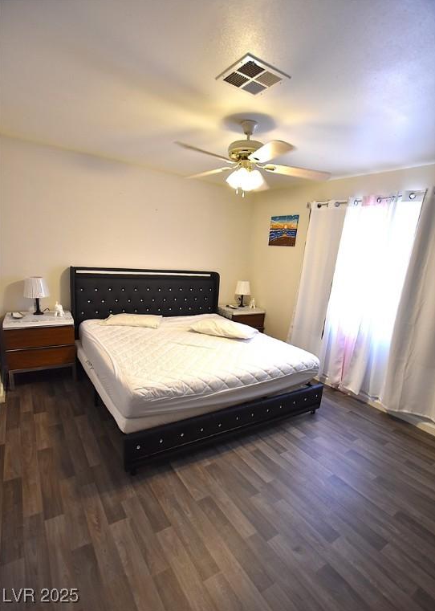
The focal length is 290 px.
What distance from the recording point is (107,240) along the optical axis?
3501 millimetres

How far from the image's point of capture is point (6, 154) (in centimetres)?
283

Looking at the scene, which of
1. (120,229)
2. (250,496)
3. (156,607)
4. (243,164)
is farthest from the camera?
(120,229)

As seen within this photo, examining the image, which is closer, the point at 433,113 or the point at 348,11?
the point at 348,11

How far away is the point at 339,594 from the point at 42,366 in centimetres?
296

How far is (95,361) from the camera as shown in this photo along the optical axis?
254 cm

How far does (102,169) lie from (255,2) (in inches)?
107

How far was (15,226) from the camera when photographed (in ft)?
9.85

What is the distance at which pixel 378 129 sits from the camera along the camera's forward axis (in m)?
2.07

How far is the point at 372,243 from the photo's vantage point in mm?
3045

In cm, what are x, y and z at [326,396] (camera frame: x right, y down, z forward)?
(126, 105, 329)

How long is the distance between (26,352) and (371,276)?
365 cm

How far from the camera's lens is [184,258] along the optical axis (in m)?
4.09

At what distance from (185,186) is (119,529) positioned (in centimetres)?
370

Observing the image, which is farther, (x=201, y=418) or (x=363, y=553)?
(x=201, y=418)

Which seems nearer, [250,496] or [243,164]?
[250,496]

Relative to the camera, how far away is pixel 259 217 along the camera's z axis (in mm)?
4486

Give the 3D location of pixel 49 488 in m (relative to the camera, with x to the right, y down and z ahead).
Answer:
(-1.04, 1.13, 1.77)

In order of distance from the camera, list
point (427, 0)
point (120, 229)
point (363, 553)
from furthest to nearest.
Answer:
point (120, 229) → point (363, 553) → point (427, 0)

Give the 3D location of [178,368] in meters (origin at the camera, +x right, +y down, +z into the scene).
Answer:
(-0.31, 0.49, 2.26)

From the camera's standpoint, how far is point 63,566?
4.45 feet

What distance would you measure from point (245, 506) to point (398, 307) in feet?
7.41

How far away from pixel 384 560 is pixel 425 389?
171 cm
